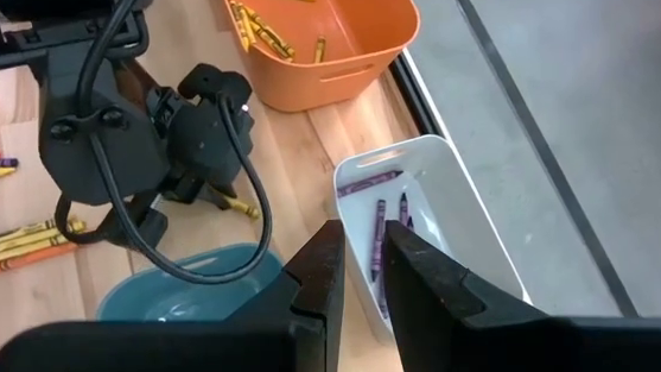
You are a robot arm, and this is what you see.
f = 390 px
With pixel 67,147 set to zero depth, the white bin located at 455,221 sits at 23 cm.
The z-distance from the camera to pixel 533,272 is 144 cm.
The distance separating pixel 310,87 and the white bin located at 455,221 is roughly 22 cm.
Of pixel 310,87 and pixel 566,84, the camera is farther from pixel 566,84.
